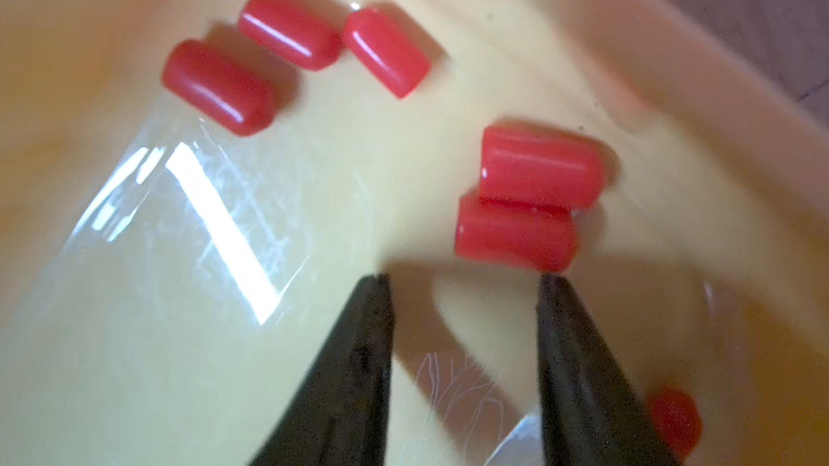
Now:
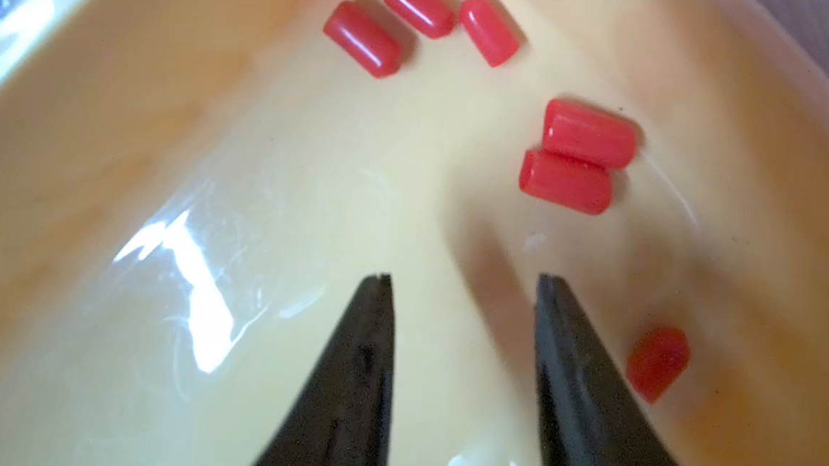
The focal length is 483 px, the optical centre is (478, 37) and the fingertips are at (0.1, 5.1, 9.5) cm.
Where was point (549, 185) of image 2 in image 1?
[492, 240]
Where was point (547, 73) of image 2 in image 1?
[475, 93]
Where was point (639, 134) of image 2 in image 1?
[609, 157]
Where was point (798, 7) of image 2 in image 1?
out of view
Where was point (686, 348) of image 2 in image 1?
[698, 419]
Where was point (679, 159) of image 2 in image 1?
[664, 184]
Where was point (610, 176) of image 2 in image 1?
[573, 217]
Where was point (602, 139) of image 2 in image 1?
[558, 172]
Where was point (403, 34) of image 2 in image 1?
[275, 70]
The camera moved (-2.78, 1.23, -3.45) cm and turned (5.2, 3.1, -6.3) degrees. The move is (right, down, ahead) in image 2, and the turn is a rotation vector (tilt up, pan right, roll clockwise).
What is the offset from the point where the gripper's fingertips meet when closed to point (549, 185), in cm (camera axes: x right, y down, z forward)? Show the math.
Match in image 1: (492, 240)
Lens distortion: small
Without the rotation = (492, 240) rotated by (-5.2, -3.1, 6.3) degrees = (440, 293)
Parallax in x = 440 - 549 = -109 px
Pixels from centre = 440 - 478 = -38 px
Depth = (focal length * move right - pixels from centre * move ahead) / parallax = (483 * (-2.78) - (-38) * (-3.45)) / (-109) = (-1342.74 - 131.1) / (-109) = -1473.84 / (-109) = 13.5 cm
Right of the camera: about 2.0 cm
Down from the camera: about 3.9 cm
Offset = (right, down, depth) - fingertips = (2.0, 3.9, 13.5) - (0.1, 5.1, 9.5) = (1.9, -1.2, 4.0) cm
Would the fingertips close on that exact spot? no
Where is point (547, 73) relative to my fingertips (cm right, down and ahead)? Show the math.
Match in image 1: (475, 93)
Lens distortion: small
Without the rotation = (475, 93) rotated by (-5.2, -3.1, 6.3) degrees = (440, 136)
Parallax in x = 440 - 547 = -107 px
Pixels from centre = 440 - 478 = -38 px
Depth = (focal length * move right - pixels from centre * move ahead) / parallax = (483 * (-2.78) - (-38) * (-3.45)) / (-107) = (-1342.74 - 131.1) / (-107) = -1473.84 / (-107) = 13.8 cm
Right of the camera = (x - centre x) * depth / focal length = (547 - 478) * 13.8 / 483 = 2.0 cm
Down from the camera = (y - centre y) * depth / focal length = (73 - 37) * 13.8 / 483 = 1.0 cm
Offset = (right, down, depth) - fingertips = (2.0, 1.0, 13.8) - (0.1, 5.1, 9.5) = (1.9, -4.1, 4.3) cm
Would the fingertips close on that exact spot? no
